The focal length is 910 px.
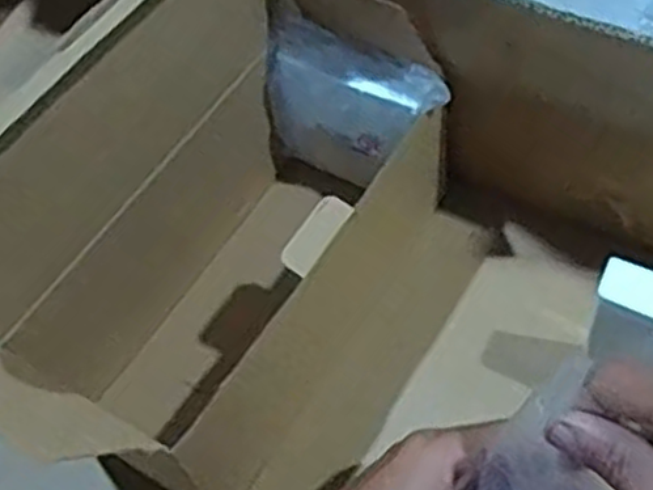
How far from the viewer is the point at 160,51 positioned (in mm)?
397

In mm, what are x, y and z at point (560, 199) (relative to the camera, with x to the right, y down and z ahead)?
(123, -24, 470)

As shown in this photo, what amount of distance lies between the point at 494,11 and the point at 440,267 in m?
0.147

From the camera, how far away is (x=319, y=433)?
1.475 ft

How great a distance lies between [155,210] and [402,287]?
0.436 feet

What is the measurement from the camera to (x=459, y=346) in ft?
1.534

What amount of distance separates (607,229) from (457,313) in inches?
3.62

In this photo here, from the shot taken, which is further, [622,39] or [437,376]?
[437,376]

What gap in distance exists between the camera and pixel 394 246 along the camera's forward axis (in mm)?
489

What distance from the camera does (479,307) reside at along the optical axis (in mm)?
476

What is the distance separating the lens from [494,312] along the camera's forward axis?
47.5cm

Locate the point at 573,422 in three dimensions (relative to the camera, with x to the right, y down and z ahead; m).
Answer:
(0.083, 0.059, 0.306)

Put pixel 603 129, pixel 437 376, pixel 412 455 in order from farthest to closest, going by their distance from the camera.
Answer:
pixel 437 376 > pixel 603 129 > pixel 412 455

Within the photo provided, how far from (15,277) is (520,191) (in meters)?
0.250

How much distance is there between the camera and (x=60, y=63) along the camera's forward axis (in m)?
0.337

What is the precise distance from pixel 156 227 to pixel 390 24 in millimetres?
152

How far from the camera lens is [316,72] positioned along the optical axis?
1.494 ft

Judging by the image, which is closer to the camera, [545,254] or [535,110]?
[535,110]

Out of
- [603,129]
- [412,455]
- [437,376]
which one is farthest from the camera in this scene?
[437,376]

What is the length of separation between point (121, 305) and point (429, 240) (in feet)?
0.533

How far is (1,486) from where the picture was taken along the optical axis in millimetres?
454

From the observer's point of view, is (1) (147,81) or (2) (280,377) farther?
(2) (280,377)

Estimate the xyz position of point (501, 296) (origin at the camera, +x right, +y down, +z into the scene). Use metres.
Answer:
(0.093, 0.027, 0.479)
